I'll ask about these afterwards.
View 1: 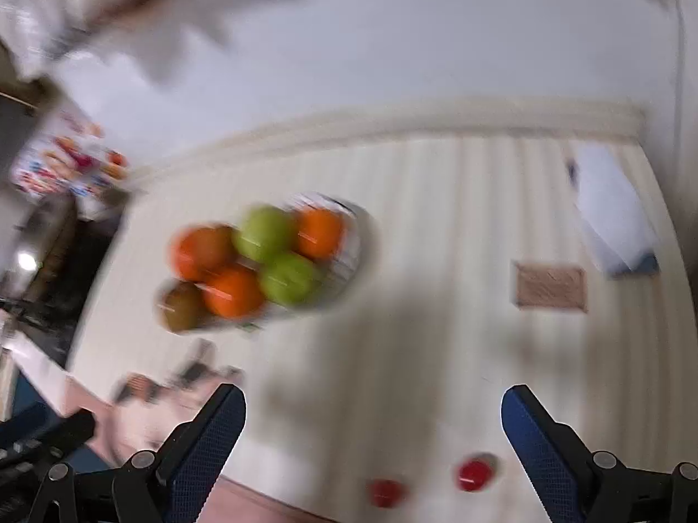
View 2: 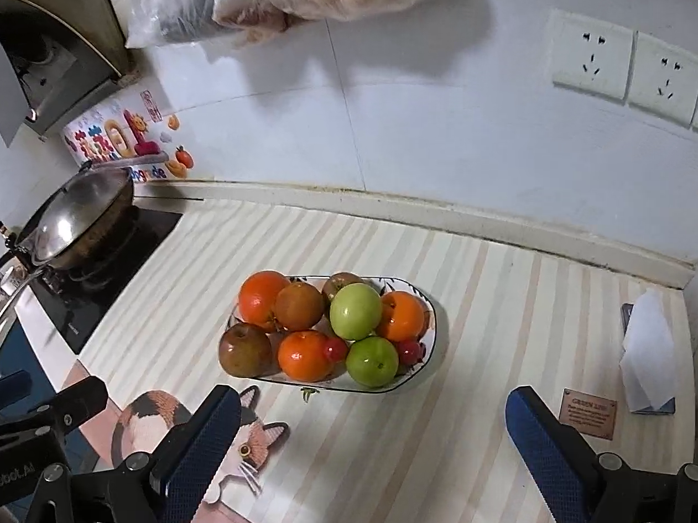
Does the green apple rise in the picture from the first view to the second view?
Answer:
no
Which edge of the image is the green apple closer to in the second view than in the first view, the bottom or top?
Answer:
bottom
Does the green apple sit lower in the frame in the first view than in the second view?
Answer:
no
